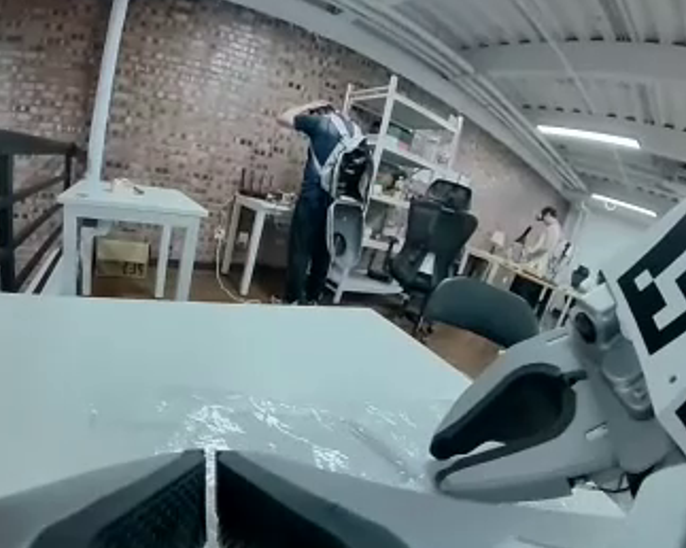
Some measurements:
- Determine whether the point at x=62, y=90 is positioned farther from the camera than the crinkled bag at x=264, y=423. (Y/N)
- Y
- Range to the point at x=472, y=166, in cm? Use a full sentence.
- Measured from the camera, the point at x=472, y=166 is 469.5 centimeters away.
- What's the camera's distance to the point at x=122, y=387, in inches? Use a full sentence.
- From the lens, the point at x=122, y=387 is about 8.2 inches away.
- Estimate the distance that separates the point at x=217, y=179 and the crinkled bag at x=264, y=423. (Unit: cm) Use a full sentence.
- The actual distance between the point at x=217, y=179 and the crinkled bag at x=264, y=423 is close to 273.1 centimeters.
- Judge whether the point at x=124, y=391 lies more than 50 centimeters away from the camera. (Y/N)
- N
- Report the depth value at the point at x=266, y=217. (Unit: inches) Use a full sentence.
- The point at x=266, y=217 has a depth from the camera of 114.3 inches.
